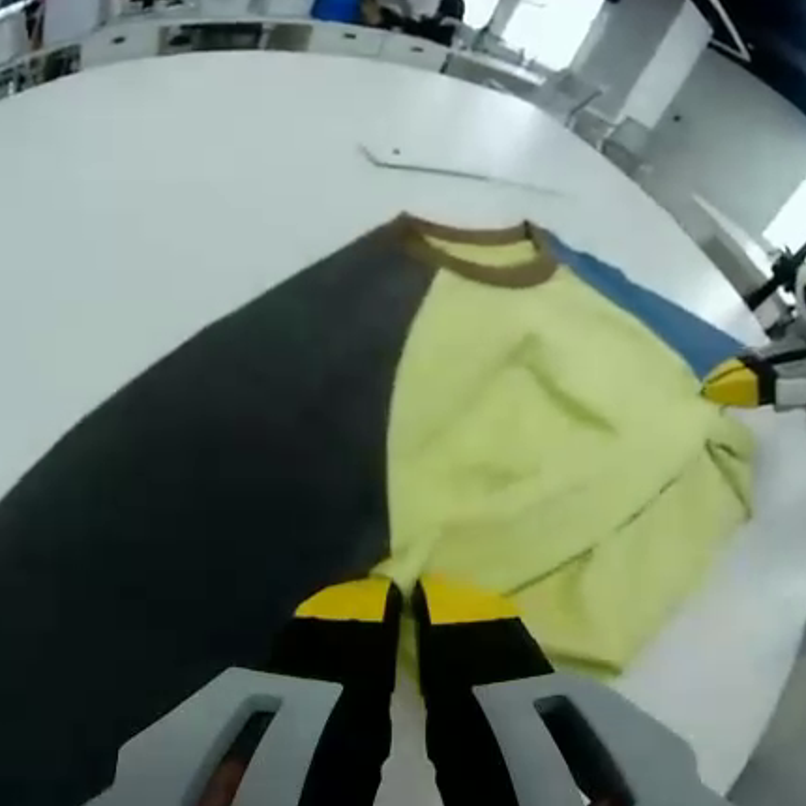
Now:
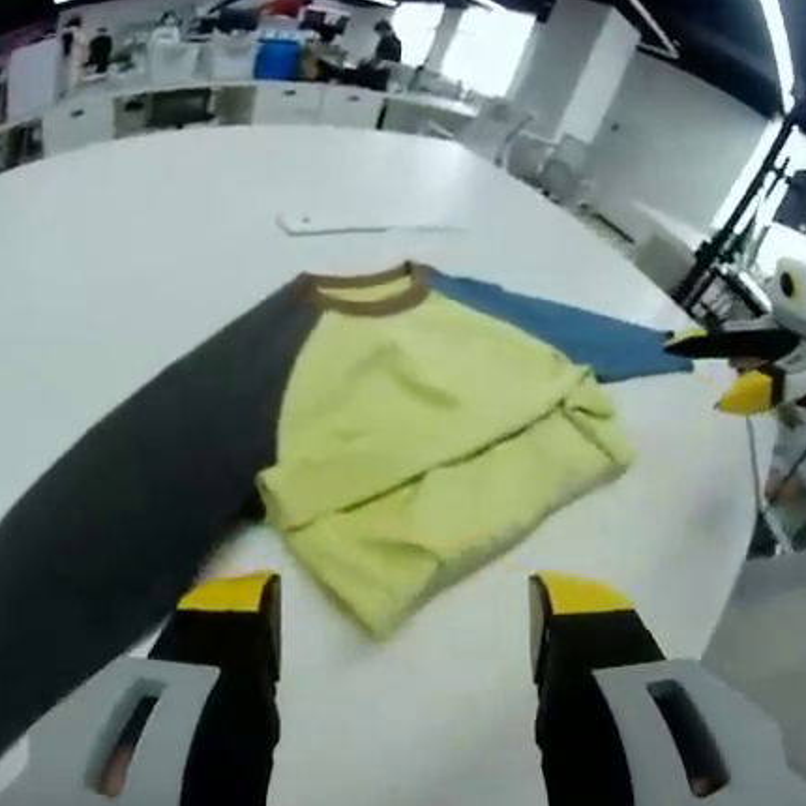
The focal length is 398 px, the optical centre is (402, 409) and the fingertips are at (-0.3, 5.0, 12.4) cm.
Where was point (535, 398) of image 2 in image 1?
[684, 425]
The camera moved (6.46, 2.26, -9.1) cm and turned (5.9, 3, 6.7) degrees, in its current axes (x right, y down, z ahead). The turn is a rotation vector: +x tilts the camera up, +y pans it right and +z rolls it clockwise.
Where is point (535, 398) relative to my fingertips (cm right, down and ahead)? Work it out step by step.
Match in image 1: (684, 425)
Lens distortion: too large to triangulate
Depth ≈ 31.4 cm
Right of the camera ≈ 10.9 cm
Down from the camera ≈ -0.9 cm
Offset = (right, down, depth) − fingertips = (10.9, -0.9, 31.4) − (-0.3, 5.0, 12.4) = (11.2, -5.9, 19.0) cm
Would the fingertips close on that exact spot? no
